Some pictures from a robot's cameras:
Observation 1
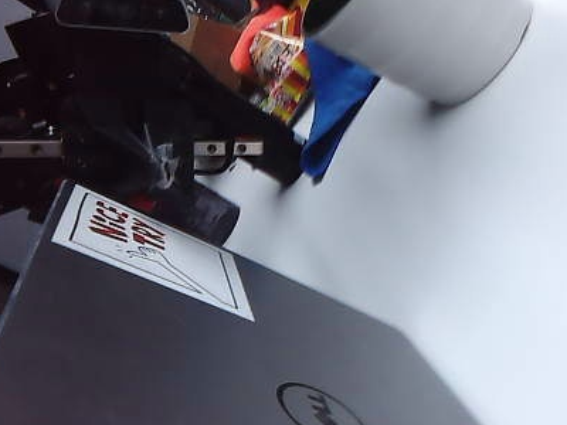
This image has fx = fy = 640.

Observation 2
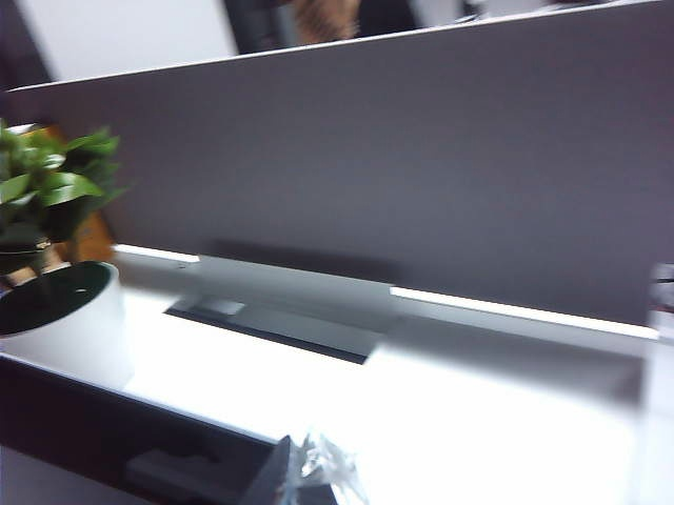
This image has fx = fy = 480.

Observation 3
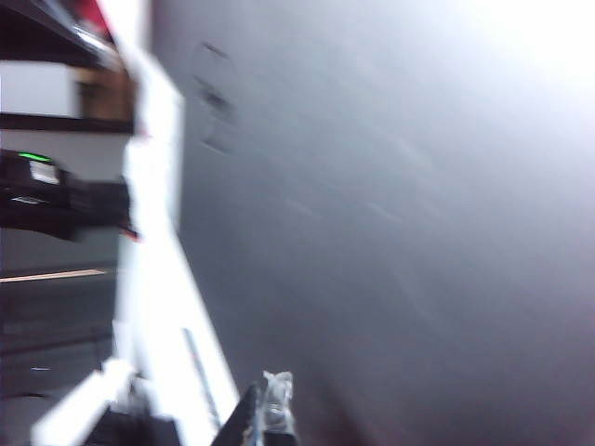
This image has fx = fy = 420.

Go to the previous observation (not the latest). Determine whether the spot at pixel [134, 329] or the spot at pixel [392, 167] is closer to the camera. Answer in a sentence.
Comparing the spot at pixel [134, 329] with the spot at pixel [392, 167], the nearer to the camera is the spot at pixel [392, 167].
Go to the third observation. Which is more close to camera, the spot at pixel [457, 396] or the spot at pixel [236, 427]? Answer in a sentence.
Between the spot at pixel [457, 396] and the spot at pixel [236, 427], the one closer to the camera is the spot at pixel [236, 427].
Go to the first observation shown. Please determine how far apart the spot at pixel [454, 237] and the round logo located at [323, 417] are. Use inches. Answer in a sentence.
In the real scene, the spot at pixel [454, 237] and the round logo located at [323, 417] are separated by 9.4 inches, point to point.
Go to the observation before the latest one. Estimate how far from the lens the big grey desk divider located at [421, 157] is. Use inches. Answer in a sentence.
The z-distance from the camera to the big grey desk divider located at [421, 157] is 21.8 inches.
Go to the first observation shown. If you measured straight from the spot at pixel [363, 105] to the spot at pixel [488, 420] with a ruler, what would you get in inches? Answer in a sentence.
Measured point to point, the spot at pixel [363, 105] and the spot at pixel [488, 420] are 17.8 inches apart.
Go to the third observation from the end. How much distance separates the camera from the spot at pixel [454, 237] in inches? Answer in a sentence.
The camera sees the spot at pixel [454, 237] at a depth of 17.2 inches.
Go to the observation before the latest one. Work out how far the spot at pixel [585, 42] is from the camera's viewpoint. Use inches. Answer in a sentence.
From where the picture was taken, the spot at pixel [585, 42] is about 16.7 inches away.
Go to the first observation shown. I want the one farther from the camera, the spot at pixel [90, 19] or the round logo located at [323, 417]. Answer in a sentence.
Between the spot at pixel [90, 19] and the round logo located at [323, 417], the one lying at greater depth is the spot at pixel [90, 19].
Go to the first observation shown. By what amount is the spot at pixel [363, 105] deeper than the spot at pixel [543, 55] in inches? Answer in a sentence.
The front-to-back separation from the spot at pixel [543, 55] back to the spot at pixel [363, 105] is 10.3 inches.
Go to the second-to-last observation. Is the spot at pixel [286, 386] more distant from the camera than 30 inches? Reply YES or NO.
NO
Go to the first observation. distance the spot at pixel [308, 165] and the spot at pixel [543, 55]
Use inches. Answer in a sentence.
Going straight from the spot at pixel [308, 165] to the spot at pixel [543, 55] covers 13.2 inches.
